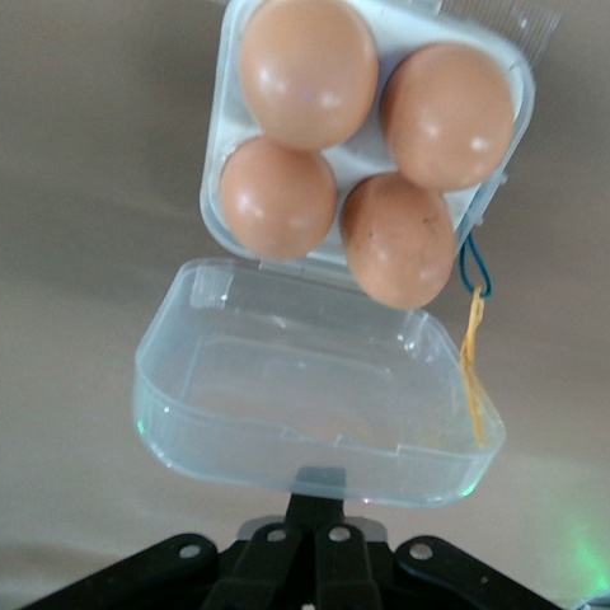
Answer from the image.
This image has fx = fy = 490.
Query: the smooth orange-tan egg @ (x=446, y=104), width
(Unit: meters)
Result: ~0.041 m
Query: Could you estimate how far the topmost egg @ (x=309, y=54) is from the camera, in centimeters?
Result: ~13.9 cm
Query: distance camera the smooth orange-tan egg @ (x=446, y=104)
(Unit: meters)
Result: ~0.147 m
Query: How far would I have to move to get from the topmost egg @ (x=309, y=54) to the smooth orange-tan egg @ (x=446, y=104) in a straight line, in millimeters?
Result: ~43 mm
